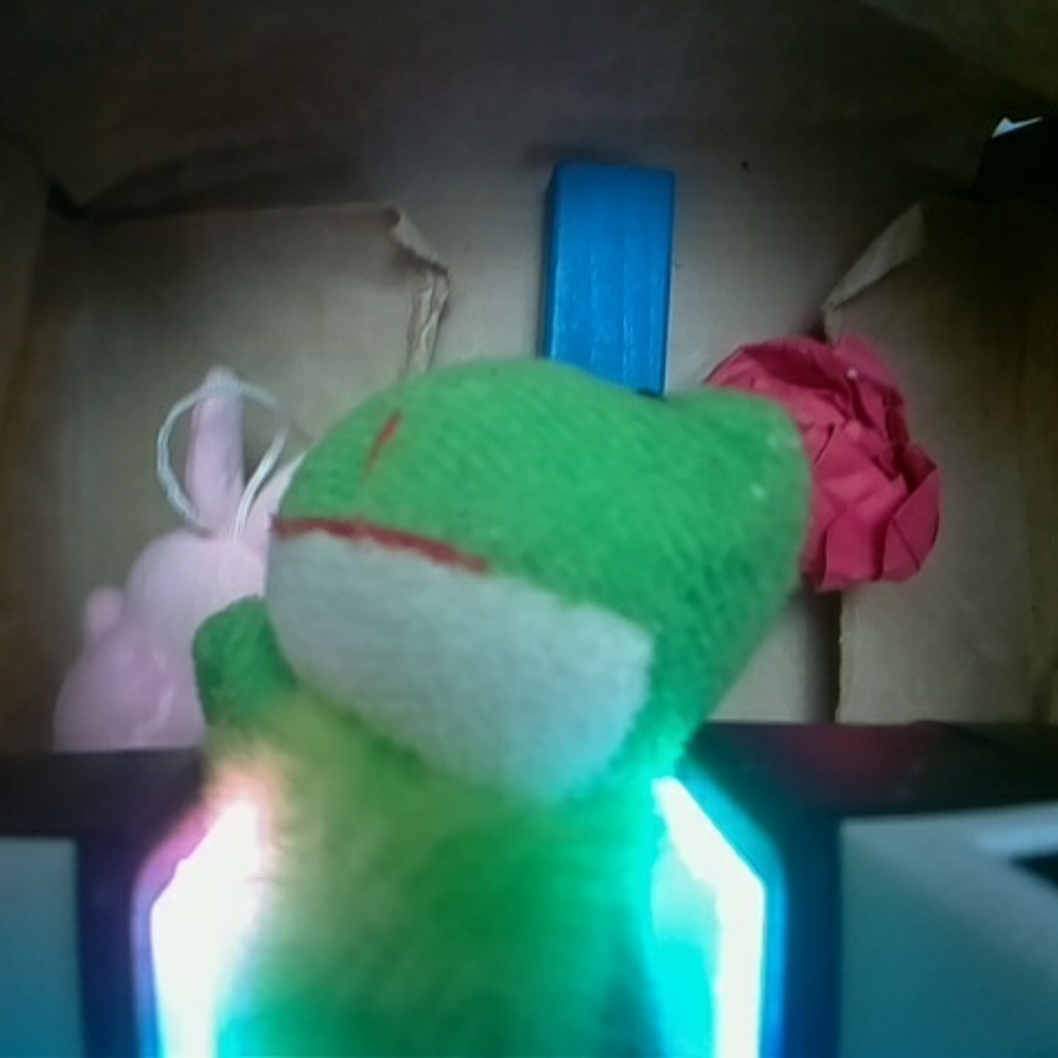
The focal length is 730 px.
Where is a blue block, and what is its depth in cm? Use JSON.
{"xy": [609, 267], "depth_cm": 17.8}
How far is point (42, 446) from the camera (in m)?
0.196
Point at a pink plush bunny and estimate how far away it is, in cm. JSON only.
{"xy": [162, 616], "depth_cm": 15.5}
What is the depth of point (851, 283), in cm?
17.4
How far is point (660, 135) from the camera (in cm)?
18.8
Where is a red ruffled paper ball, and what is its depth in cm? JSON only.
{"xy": [854, 474], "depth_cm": 14.5}
